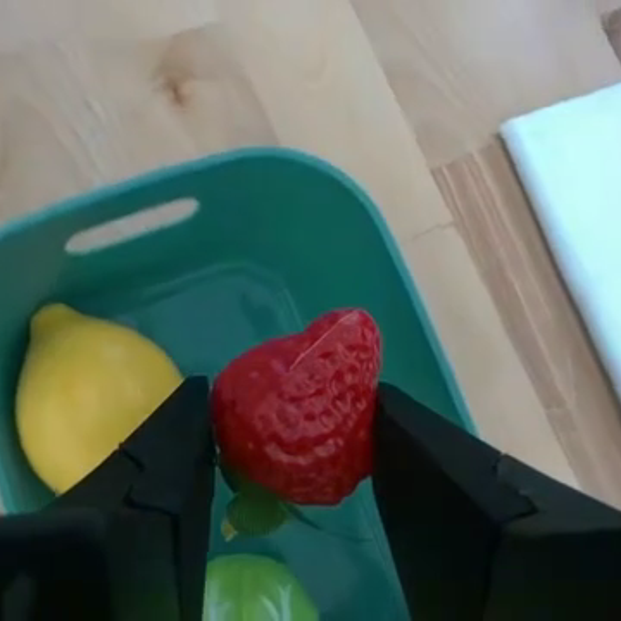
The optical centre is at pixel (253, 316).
<question>Provide the 3D position vector of the lemon in the camera's frame, axes x right, y up, z backward, in centimeters.</question>
<answer>-3.7, -1.8, -12.9</answer>
